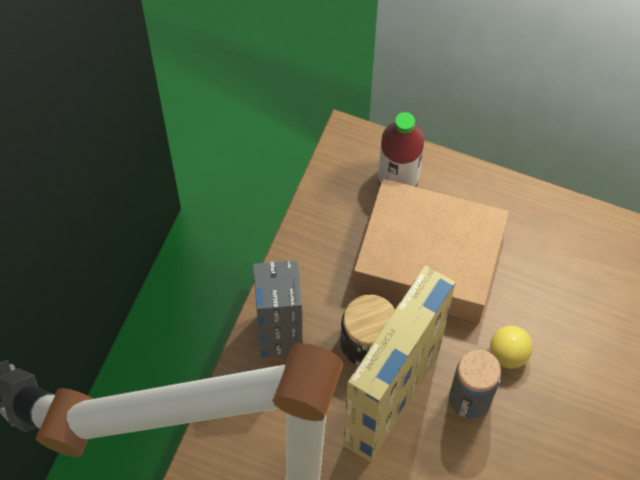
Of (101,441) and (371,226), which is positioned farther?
(101,441)

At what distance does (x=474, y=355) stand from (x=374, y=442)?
197mm

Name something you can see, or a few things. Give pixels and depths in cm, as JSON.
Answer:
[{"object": "jar", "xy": [475, 384], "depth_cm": 196.2}, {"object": "ball", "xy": [511, 346], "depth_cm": 206.3}]

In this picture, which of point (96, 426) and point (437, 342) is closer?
point (96, 426)

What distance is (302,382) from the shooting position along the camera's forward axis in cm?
132.3

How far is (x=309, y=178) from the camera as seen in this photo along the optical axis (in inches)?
89.17

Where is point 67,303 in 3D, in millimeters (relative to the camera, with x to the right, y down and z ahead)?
(-464, 117, 2453)

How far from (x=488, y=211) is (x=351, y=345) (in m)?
0.323

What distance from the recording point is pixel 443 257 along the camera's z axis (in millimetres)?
2120

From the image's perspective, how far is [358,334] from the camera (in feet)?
6.671

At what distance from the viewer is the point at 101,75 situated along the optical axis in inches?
87.42

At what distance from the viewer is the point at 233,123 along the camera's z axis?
3070 millimetres

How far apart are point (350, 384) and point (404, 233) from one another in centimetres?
40.4

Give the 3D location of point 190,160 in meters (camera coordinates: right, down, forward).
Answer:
(-0.294, -0.180, 3.027)

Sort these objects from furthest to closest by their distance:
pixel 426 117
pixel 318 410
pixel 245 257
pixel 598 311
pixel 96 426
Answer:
1. pixel 245 257
2. pixel 426 117
3. pixel 598 311
4. pixel 96 426
5. pixel 318 410

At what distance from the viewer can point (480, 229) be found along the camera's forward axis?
2.142 metres

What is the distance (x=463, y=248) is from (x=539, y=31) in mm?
459

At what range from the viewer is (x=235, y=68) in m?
3.137
